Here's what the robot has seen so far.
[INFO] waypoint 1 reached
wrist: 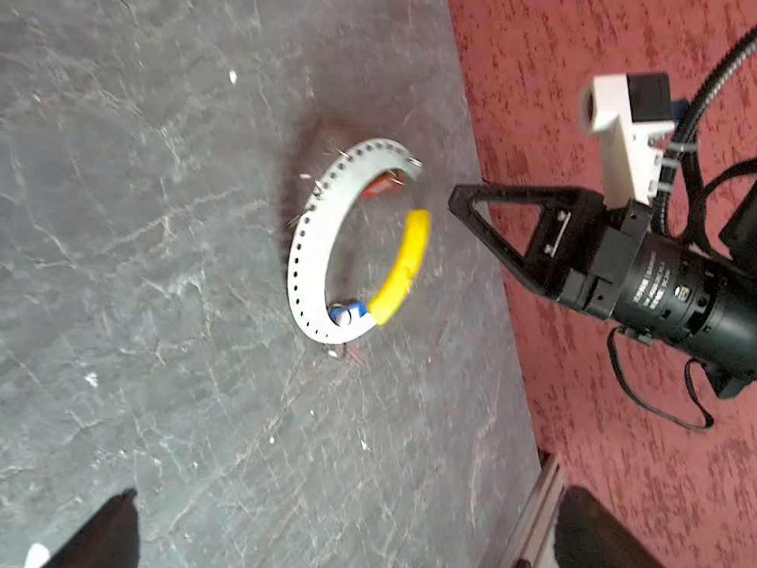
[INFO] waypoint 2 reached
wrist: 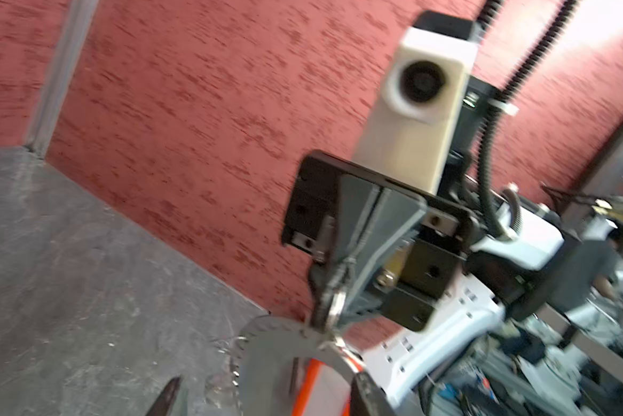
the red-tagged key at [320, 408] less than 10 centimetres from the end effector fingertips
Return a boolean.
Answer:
true
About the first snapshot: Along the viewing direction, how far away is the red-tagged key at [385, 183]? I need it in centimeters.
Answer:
37.6 centimetres from the camera.
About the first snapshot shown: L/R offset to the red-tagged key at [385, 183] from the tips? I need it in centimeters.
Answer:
Around 3.1 centimetres to the right.
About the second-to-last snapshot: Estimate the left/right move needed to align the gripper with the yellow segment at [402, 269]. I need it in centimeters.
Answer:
4.2 centimetres to the right, more or less.
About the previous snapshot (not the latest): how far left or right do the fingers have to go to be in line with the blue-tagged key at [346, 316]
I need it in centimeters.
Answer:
0.3 centimetres to the right or so.
